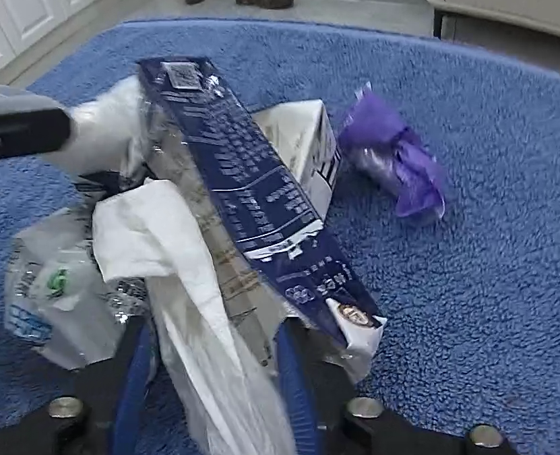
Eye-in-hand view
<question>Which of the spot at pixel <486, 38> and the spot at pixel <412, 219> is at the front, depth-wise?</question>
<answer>the spot at pixel <412, 219></answer>
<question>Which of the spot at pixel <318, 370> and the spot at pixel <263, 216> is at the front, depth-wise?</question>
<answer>the spot at pixel <318, 370></answer>
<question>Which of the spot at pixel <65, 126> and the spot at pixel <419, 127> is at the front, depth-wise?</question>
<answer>the spot at pixel <65, 126></answer>
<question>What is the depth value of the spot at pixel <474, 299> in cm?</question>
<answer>15.3 cm</answer>
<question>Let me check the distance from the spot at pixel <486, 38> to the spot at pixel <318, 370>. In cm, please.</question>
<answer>146.5 cm</answer>
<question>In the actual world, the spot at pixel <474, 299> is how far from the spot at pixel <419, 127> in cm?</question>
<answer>10.8 cm</answer>
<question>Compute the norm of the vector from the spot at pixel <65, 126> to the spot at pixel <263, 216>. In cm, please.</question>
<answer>8.4 cm</answer>
